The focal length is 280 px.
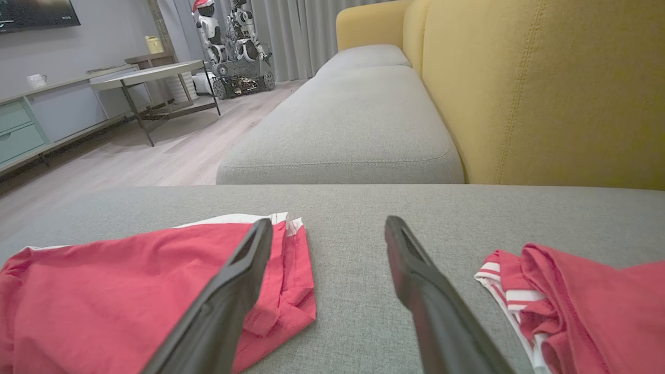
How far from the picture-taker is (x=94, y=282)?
235 mm

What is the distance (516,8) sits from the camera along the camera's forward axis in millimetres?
417

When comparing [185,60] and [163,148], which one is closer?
[163,148]

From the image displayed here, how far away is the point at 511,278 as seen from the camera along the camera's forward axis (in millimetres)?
212

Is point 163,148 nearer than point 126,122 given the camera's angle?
Yes

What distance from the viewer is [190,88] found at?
10.569ft

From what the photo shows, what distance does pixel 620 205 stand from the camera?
315 mm

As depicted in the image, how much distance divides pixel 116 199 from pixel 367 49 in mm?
2236

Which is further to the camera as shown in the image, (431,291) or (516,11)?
(516,11)

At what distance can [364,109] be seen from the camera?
2.496ft

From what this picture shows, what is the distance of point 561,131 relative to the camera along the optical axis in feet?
1.40

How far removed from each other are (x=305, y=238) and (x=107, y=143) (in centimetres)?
265.7

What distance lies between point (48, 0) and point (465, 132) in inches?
120.78

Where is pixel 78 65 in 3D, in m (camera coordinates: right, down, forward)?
(-2.105, -1.011, 2.231)

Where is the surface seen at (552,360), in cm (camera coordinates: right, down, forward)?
(12.9, 10.2, 15.5)

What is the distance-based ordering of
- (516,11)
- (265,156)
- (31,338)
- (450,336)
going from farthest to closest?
(265,156) > (516,11) > (31,338) > (450,336)

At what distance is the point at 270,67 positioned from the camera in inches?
130.60

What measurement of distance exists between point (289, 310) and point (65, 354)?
0.16m

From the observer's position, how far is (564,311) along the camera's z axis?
159 mm

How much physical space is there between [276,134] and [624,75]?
2.037 feet

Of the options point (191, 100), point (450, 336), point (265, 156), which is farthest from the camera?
point (191, 100)

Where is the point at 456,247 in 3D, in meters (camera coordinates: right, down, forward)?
(0.118, 0.058, 0.266)

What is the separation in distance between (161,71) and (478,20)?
204.4 cm
